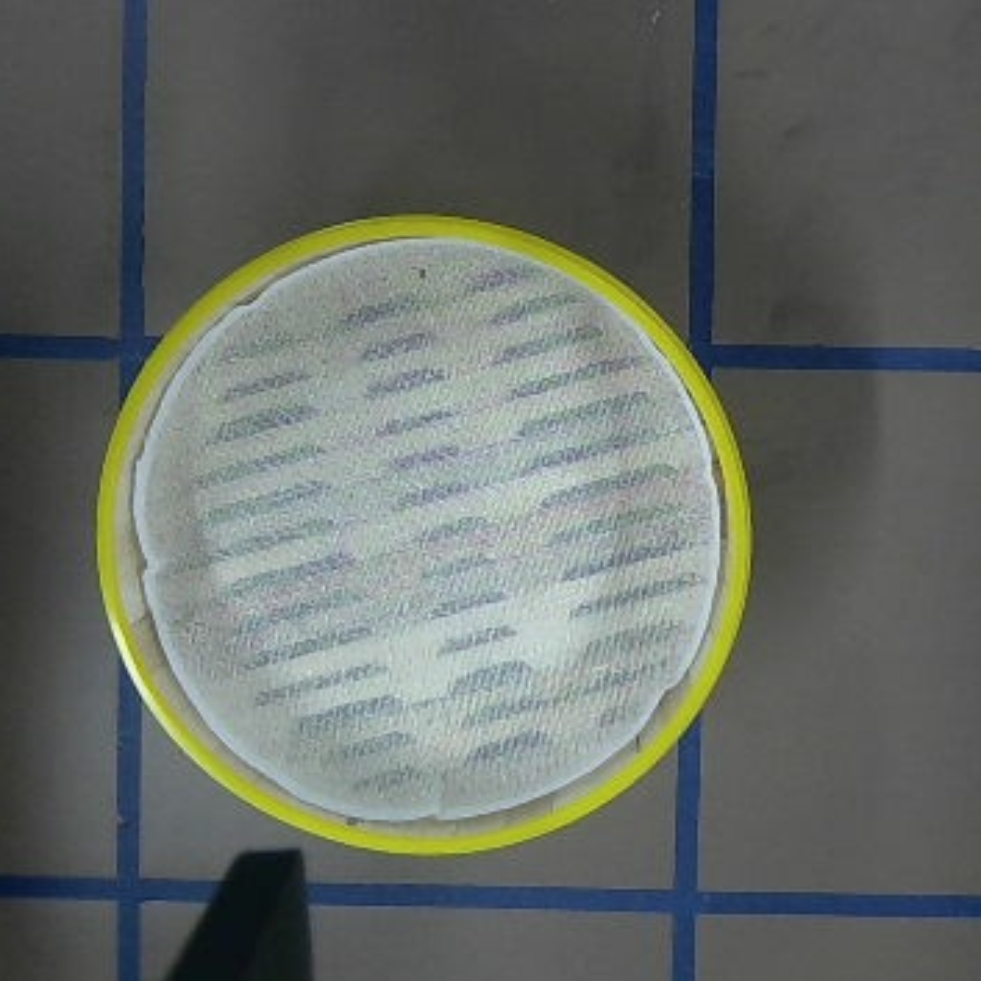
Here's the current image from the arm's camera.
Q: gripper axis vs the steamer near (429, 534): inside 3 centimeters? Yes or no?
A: no
